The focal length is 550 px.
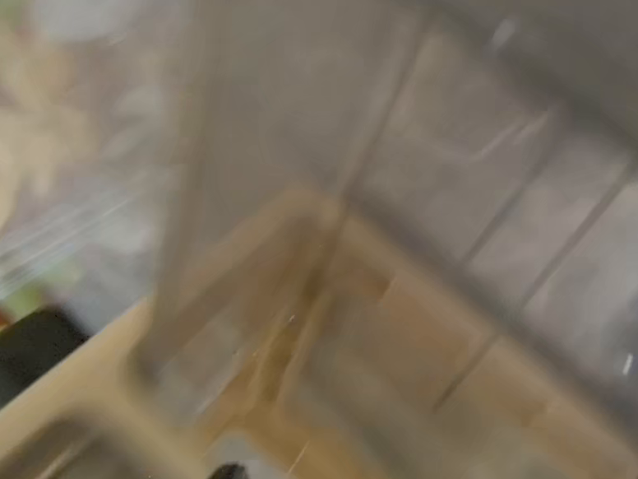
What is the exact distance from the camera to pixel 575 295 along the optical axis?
0.155 m

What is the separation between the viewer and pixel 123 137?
278mm

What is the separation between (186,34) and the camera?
0.690 feet

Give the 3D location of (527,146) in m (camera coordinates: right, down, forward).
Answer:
(0.056, -0.023, 0.140)

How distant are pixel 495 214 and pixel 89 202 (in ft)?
0.827

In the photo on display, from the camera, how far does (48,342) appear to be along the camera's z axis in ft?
1.455

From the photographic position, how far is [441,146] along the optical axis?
0.523 feet

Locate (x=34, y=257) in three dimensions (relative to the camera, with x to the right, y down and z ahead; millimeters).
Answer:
(-194, 8, 448)

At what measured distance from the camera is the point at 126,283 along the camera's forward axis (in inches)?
14.52

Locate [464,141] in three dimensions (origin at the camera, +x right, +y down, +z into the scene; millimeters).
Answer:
(42, -26, 152)

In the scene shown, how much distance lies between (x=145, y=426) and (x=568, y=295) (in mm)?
114

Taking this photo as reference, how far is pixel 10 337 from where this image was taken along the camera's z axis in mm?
442

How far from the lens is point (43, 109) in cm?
31.6

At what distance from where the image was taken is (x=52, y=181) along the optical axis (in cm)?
35.8
